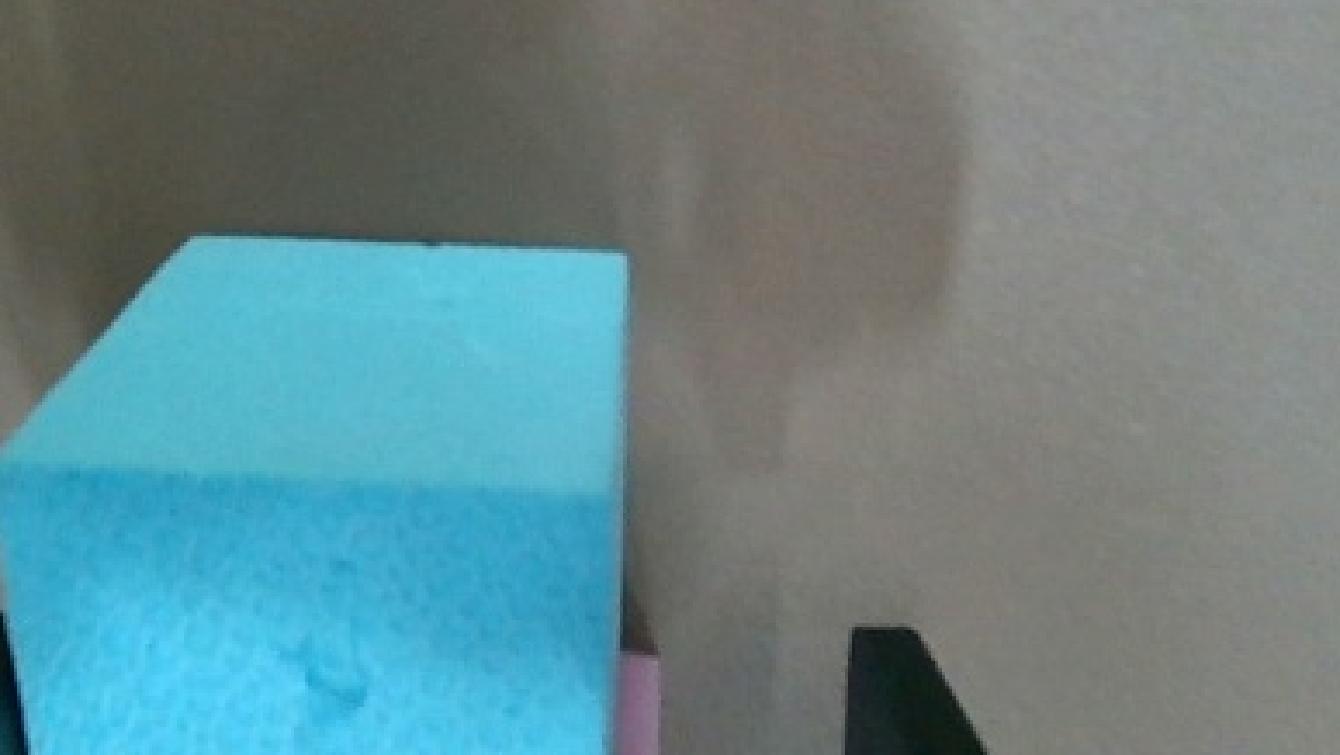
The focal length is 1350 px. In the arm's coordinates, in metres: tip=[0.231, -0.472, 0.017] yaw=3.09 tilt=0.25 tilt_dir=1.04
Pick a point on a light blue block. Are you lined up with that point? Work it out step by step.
Light blue block: at (330, 621)
Going straight down, the gripper lands at: (456, 695)
Gap right in the picture ≈ -0.005 m
Gap up in the picture ≈ 0.034 m
Picture right, in the arm's axes = (cos(yaw), sin(yaw)) = (cos(3.09), sin(3.09)) = (-0.999, 0.052)
Picture up, in the arm's axes = (-sin(yaw), cos(yaw)) = (-0.052, -0.999)
Move = gap right × picture right + gap up × picture up = -0.005 × (-0.999, 0.052) + 0.034 × (-0.052, -0.999) = (0.003, -0.034) m
Goal = tip + move = (0.231, -0.472) + (0.003, -0.034) = (0.234, -0.506) m
Length of the move = √(0.003² + (-0.034)²) = 0.034 m
Lined up (within 0.02 m)? 0.034 ≥ 0.02, so no
